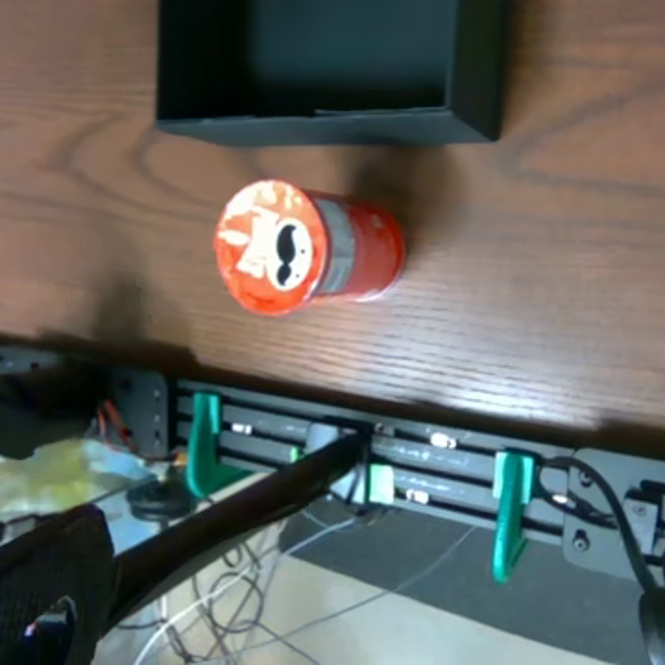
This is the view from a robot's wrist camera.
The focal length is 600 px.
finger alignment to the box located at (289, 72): left: 7.3 centimeters, up: 6.1 centimeters
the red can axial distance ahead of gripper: 22.5 centimeters
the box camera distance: 41.2 centimeters
